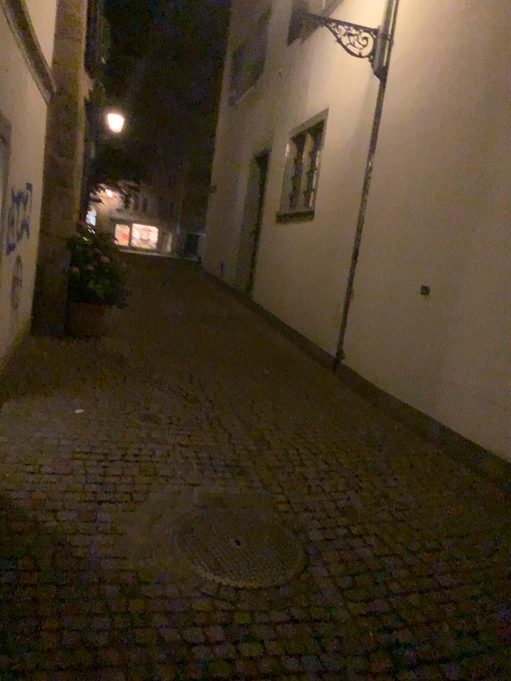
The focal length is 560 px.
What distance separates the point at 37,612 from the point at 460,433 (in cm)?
333

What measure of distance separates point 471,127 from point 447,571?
3361 mm

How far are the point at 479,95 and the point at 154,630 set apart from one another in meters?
4.33

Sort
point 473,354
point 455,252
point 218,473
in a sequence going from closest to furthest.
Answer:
1. point 218,473
2. point 473,354
3. point 455,252

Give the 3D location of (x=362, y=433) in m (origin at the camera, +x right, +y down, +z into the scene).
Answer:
(0.90, 0.84, 4.73)

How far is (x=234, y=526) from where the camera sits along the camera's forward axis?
10.3 ft

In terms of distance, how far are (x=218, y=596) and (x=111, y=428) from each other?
6.24ft

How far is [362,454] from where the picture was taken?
169 inches

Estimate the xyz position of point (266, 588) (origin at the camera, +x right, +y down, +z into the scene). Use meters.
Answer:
(0.05, 1.20, 2.66)

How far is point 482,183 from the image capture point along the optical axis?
4.34 metres

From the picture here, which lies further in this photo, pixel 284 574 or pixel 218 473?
pixel 218 473

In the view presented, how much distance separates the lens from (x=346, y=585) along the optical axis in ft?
9.06

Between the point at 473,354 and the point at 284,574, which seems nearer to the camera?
the point at 284,574

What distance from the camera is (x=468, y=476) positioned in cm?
402

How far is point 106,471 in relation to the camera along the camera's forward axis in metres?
3.51

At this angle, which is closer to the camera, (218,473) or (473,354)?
(218,473)

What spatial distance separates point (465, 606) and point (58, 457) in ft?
8.06

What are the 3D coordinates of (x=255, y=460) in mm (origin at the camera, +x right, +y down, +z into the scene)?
(7, 911, 4043)

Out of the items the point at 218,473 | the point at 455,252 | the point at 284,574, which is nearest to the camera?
the point at 284,574

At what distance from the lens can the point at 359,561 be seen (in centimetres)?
296

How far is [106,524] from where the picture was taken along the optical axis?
2.95m

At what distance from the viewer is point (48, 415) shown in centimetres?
418

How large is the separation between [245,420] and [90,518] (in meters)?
2.00
